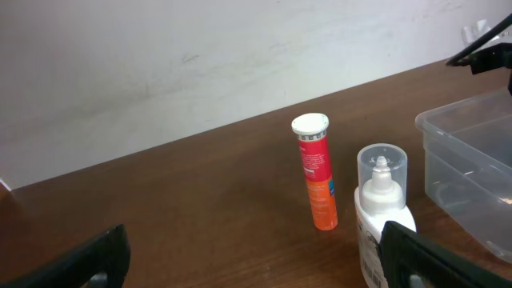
**How far away from the fingertips is the white cap at [310, 124]?
A. 16.3 cm
B. 35.6 cm
C. 7.4 cm
D. 78.0 cm**
A

